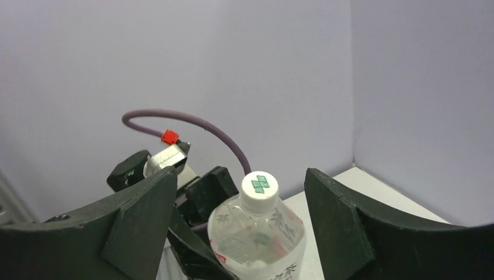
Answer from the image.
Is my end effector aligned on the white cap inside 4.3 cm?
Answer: No
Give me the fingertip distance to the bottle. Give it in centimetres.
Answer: 8.6
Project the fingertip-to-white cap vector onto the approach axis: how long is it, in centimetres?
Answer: 1.7
